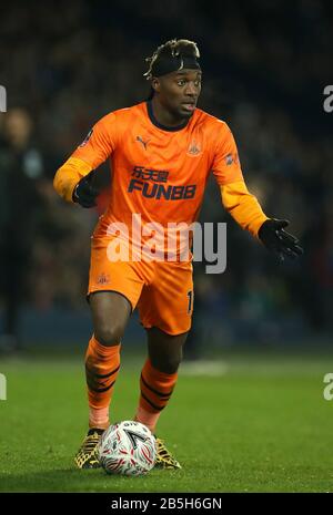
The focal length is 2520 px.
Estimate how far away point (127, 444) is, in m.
12.156
